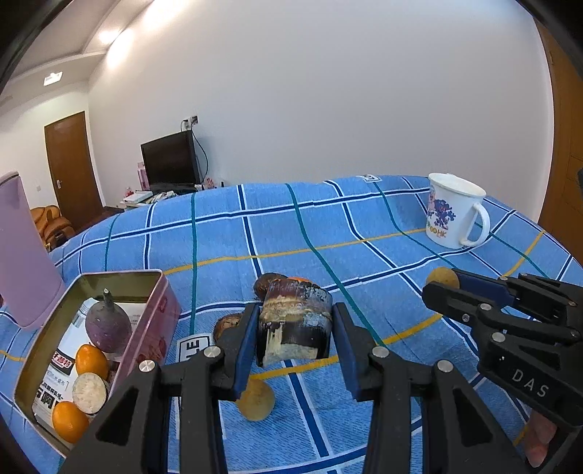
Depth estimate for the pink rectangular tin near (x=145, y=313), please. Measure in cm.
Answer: 14 cm
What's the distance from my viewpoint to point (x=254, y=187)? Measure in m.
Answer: 0.34 m
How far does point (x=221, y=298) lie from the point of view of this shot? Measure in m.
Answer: 0.22 m
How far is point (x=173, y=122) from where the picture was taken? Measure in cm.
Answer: 152 cm
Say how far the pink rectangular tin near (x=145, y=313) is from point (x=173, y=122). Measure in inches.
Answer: 81 in
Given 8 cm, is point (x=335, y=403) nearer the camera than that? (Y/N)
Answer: N
